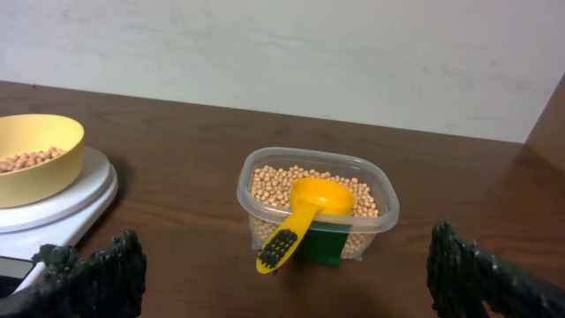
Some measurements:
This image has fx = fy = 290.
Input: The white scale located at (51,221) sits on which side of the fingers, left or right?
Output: Left, judging by the image.
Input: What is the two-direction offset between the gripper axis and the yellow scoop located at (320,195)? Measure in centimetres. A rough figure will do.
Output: It's 4 centimetres right and 10 centimetres down.
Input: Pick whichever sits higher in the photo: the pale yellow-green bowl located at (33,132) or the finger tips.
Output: The pale yellow-green bowl located at (33,132) is higher in the photo.
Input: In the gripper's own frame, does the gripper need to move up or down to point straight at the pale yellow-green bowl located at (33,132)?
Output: Go down.
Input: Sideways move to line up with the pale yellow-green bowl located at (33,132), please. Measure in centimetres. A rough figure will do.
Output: Looks like 28 centimetres left.
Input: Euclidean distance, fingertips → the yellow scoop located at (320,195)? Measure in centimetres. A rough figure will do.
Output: 22 centimetres, roughly.
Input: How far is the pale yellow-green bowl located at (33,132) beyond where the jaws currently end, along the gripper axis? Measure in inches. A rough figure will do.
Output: I'd say 9 inches.
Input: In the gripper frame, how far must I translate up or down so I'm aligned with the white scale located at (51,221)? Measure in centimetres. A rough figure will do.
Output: Go 10 centimetres down.
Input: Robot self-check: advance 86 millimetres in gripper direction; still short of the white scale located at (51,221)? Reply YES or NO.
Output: YES
